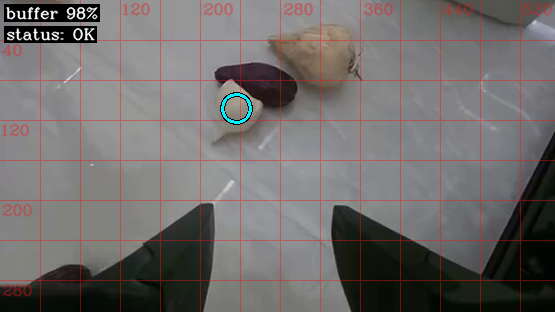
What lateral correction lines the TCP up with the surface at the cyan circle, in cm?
Left 1.7 centimeters

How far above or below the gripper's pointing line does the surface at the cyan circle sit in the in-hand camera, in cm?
Up 0.6 centimeters

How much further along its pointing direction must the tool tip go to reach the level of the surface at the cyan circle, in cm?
About 12.8 centimeters

